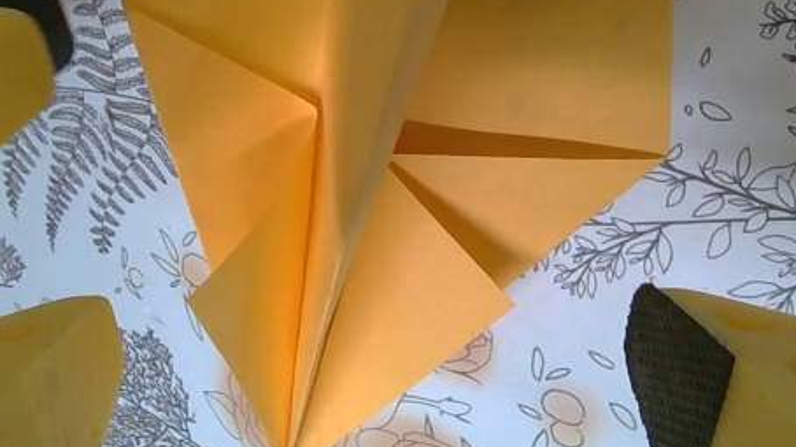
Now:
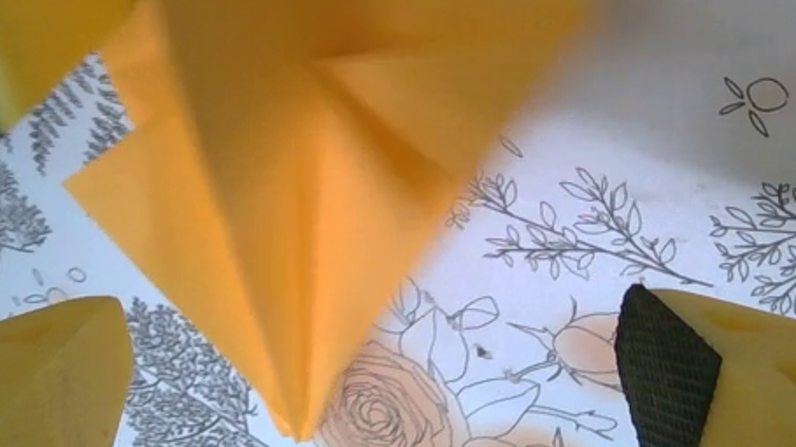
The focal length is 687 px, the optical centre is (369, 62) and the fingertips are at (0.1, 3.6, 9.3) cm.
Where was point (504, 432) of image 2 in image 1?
[385, 422]
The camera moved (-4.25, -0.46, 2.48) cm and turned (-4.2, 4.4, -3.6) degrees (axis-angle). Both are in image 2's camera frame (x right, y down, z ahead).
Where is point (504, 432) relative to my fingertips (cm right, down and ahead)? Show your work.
Same point in image 1: (385, 422)
Lens distortion: small
Without the rotation = (385, 422) rotated by (4.2, -4.4, 3.6) degrees = (312, 359)
Parallax in x = 312 - 504 = -192 px
Pixels from centre = 312 - 369 = -57 px
Depth = (focal length * move right - pixels from centre * move ahead) / parallax = (687 * (-4.25) - (-57) * 2.48) / (-192) = (-2919.75 - (-141.36)) / (-192) = -2778.39 / (-192) = 14.5 cm
Right of the camera = (x - centre x) * depth / focal length = (504 - 369) * 14.5 / 687 = 2.8 cm
Down from the camera = (y - centre y) * depth / focal length = (432 - 62) * 14.5 / 687 = 7.8 cm
From the fingertips = (right, down, depth) - fingertips = (2.8, 7.8, 14.5) - (0.1, 3.6, 9.3) = (2.7, 4.2, 5.2) cm
If I closed now, would that point be between the fingertips? no
